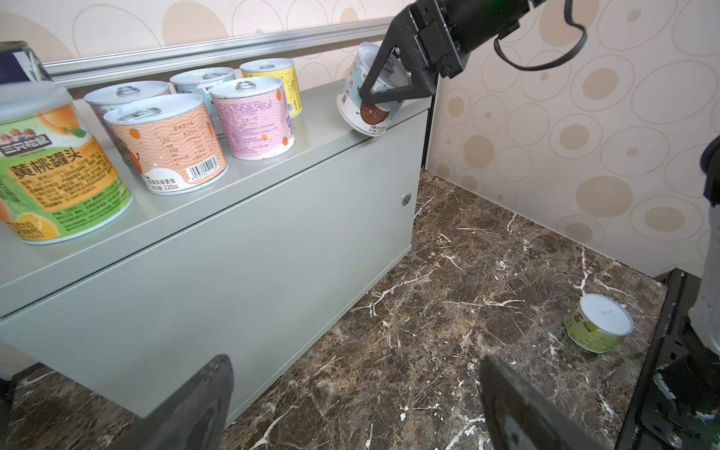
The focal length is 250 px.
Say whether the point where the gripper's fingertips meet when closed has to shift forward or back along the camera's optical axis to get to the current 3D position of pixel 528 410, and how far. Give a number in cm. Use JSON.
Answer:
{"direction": "back", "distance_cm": 2.5}

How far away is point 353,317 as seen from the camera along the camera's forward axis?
20.51 inches

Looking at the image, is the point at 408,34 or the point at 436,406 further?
the point at 436,406

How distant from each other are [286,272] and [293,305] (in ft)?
0.223

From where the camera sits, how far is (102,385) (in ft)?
0.758

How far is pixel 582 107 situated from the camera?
59.2cm

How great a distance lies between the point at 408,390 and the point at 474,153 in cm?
71.3

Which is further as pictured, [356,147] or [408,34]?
[356,147]

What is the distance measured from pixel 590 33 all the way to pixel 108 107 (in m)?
0.839

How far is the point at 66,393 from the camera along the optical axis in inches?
17.30

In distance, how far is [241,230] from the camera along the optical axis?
26.9 centimetres

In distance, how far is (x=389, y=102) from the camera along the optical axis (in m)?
0.289

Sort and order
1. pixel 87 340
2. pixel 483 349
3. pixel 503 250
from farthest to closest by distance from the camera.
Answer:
pixel 503 250, pixel 483 349, pixel 87 340

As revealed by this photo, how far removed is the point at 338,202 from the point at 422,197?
516mm

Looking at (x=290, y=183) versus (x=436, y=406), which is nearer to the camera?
(x=290, y=183)

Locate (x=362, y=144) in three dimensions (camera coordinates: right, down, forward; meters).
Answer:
(0.008, -0.105, 0.353)

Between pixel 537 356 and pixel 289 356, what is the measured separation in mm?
443

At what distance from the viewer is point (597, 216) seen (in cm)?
65.4

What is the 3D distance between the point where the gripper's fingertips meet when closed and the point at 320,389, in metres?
0.399

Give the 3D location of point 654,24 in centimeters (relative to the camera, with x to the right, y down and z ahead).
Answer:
(55.5, -34.7, 46.8)

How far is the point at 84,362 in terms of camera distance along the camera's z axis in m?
0.212

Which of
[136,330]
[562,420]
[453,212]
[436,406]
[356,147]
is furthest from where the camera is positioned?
[453,212]

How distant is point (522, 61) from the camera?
0.643 m

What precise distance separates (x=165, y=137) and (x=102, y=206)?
2.73 inches

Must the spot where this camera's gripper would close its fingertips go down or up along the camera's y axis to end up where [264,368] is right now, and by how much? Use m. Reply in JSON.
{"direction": "down", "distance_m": 0.164}

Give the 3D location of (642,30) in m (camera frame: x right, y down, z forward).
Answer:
(0.546, -0.347, 0.481)

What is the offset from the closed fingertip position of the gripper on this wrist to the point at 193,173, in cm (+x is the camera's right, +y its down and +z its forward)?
(-14.6, -9.3, 13.3)
